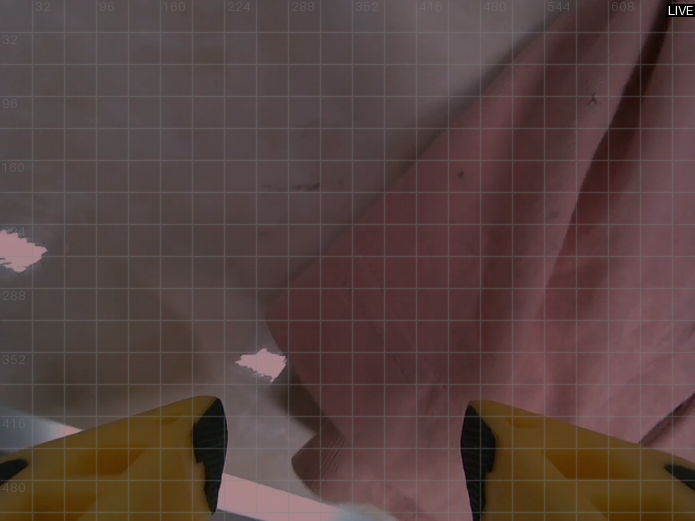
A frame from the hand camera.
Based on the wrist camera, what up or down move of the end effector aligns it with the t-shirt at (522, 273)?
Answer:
1.8 cm up
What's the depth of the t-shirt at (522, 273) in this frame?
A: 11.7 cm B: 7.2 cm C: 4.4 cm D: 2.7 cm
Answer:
A
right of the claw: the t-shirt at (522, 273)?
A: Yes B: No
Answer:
A
